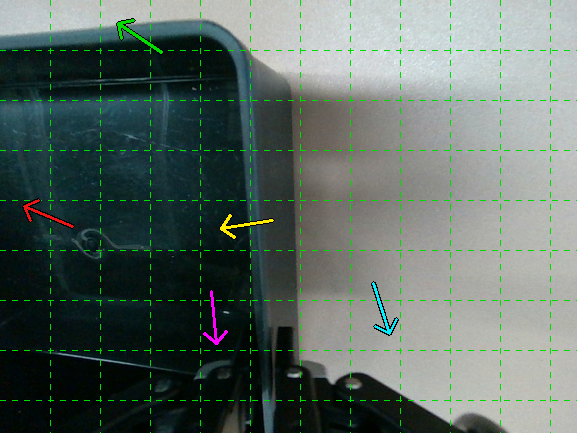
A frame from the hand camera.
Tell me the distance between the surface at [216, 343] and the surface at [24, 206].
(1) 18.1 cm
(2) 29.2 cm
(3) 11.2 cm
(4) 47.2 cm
1
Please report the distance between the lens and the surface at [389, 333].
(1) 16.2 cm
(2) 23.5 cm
2
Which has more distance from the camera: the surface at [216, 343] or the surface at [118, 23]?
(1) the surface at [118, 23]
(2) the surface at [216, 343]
2
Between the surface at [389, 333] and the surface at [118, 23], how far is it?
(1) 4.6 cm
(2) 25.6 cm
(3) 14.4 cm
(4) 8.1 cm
2
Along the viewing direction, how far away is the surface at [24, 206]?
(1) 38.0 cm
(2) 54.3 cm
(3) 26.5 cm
3
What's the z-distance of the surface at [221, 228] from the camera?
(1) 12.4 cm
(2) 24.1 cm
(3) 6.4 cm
2
